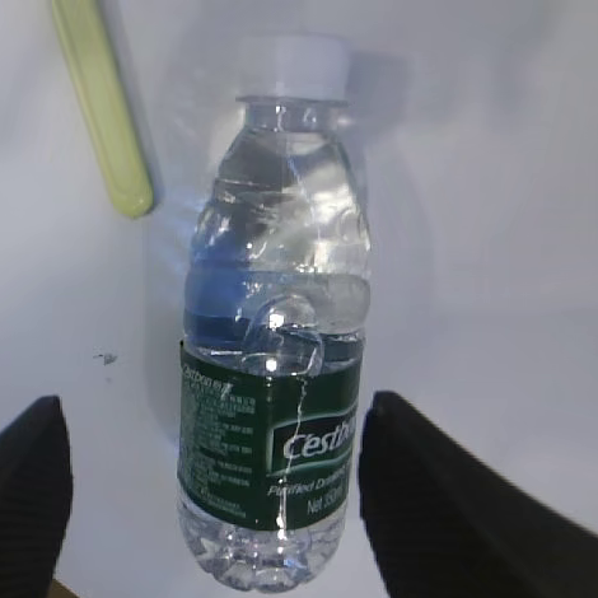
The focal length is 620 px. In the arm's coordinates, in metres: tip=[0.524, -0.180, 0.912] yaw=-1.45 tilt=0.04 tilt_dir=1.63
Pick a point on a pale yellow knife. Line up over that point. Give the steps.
Pale yellow knife: pixel (115, 139)
Going straight down, the gripper lands at: (215, 266)
Gap right in the image ≈ -0.035 m
Gap up in the image ≈ 0.030 m
Image right, in the arm's axes = (cos(yaw), sin(yaw)) = (cos(-1.45), sin(-1.45)) = (0.121, -0.993)
Image up, in the arm's axes = (-sin(yaw), cos(yaw)) = (0.993, 0.121)
Move = gap right × image right + gap up × image up = -0.035 × (0.121, -0.993) + 0.030 × (0.993, 0.121) = (0.026, 0.038) m
Target = tip + move = (0.524, -0.180) + (0.026, 0.038) = (0.550, -0.142) m
Distance to move = √(0.026² + 0.038²) = 0.046 m
Already lined up (within 0.02 m)? 0.046 ≥ 0.02, so no
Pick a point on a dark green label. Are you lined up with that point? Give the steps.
Dark green label: pixel (267, 442)
Going straight down, the gripper lands at: (215, 266)
Gap right in the image ≈ 0.016 m
Gap up in the image ≈ -0.049 m
Image right, in the arm's axes = (cos(yaw), sin(yaw)) = (cos(-1.45), sin(-1.45)) = (0.121, -0.993)
Image up, in the arm's axes = (-sin(yaw), cos(yaw)) = (0.993, 0.121)
Move = gap right × image right + gap up × image up = 0.016 × (0.121, -0.993) + (-0.049) × (0.993, 0.121) = (-0.047, -0.022) m
Target = tip + move = (0.524, -0.180) + (-0.047, -0.022) = (0.477, -0.202) m
Distance to move = √((-0.047)² + (-0.022)²) = 0.052 m
Lined up (within 0.02 m)? 0.052 ≥ 0.02, so no
